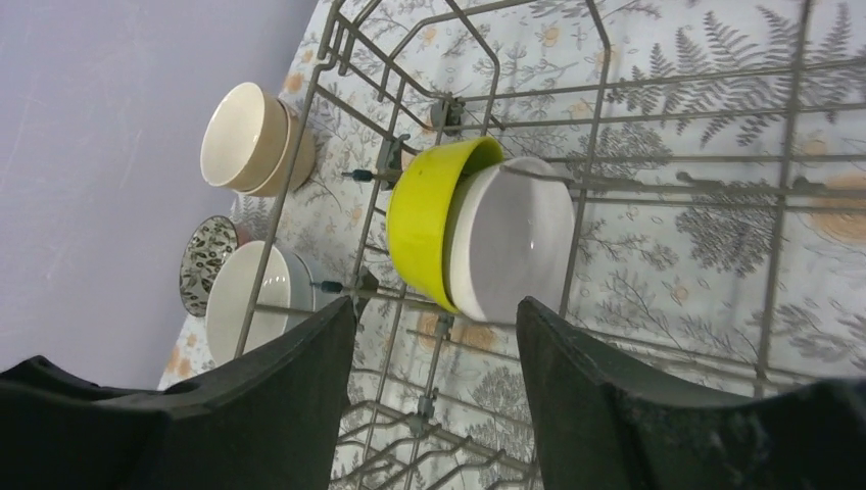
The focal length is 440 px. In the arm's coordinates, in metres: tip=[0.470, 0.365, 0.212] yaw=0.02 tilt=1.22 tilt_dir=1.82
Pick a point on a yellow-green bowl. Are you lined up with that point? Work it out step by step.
Yellow-green bowl: pixel (416, 216)
Where the gripper would land if lowered vertically: (592, 341)
Gap right in the image ≈ -0.056 m
Gap up in the image ≈ 0.063 m
Image right, in the arm's axes = (cos(yaw), sin(yaw)) = (cos(0.02), sin(0.02)) = (1.000, 0.020)
Image up, in the arm's axes = (-sin(yaw), cos(yaw)) = (-0.020, 1.000)
Move = gap right × image right + gap up × image up = -0.056 × (1.000, 0.020) + 0.063 × (-0.020, 1.000) = (-0.057, 0.062) m
New position = tip + move = (0.470, 0.365) + (-0.057, 0.062) = (0.413, 0.427) m
Distance to move = √((-0.057)² + 0.062²) = 0.084 m
Lined up (within 0.02 m)? 0.084 ≥ 0.02, so no
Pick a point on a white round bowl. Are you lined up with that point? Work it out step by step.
White round bowl: pixel (247, 127)
Where the gripper would land if lowered vertically: (592, 341)
Gap right in the image ≈ -0.308 m
Gap up in the image ≈ 0.230 m
Image right, in the arm's axes = (cos(yaw), sin(yaw)) = (cos(0.02), sin(0.02)) = (1.000, 0.020)
Image up, in the arm's axes = (-sin(yaw), cos(yaw)) = (-0.020, 1.000)
Move = gap right × image right + gap up × image up = -0.308 × (1.000, 0.020) + 0.230 × (-0.020, 1.000) = (-0.313, 0.224) m
New position = tip + move = (0.470, 0.365) + (-0.313, 0.224) = (0.157, 0.589) m
Distance to move = √((-0.313)² + 0.224²) = 0.385 m
Lined up (within 0.02 m)? 0.385 ≥ 0.02, so no
